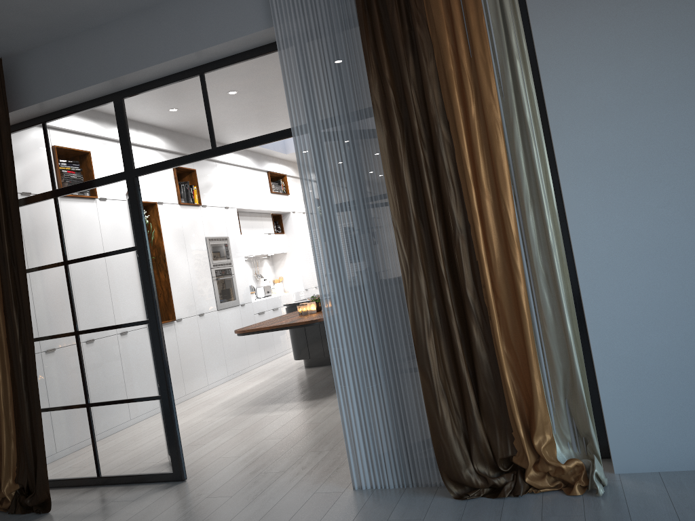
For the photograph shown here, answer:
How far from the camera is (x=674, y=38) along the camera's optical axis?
112 inches

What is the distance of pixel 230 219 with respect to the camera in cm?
886

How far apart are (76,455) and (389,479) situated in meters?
2.45

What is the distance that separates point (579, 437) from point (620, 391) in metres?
0.30

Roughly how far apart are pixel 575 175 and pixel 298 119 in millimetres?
1537

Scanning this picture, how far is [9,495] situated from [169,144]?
2.60 m

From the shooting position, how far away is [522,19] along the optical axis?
3.28m

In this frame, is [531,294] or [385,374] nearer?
[531,294]

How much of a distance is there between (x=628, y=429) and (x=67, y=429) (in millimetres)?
3731

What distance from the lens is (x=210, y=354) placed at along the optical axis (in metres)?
7.76

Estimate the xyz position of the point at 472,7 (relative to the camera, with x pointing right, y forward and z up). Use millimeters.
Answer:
(638, 3084, 1219)

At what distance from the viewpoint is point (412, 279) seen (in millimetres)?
3098

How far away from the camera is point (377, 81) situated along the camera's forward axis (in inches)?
126

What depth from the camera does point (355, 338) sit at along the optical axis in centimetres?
338

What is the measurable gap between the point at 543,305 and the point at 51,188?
349cm

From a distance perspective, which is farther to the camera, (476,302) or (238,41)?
(238,41)

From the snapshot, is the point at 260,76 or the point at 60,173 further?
the point at 60,173

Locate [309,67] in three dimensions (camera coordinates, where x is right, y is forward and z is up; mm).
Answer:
(-219, 3441, 1014)

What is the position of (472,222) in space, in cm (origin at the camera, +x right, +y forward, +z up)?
(64, 310, 12)

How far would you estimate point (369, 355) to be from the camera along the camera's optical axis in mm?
3331

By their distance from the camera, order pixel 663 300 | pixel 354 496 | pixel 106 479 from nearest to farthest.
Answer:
pixel 663 300 < pixel 354 496 < pixel 106 479

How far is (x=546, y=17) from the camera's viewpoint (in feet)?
9.98

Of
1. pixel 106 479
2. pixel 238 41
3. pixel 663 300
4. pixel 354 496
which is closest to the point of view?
pixel 663 300
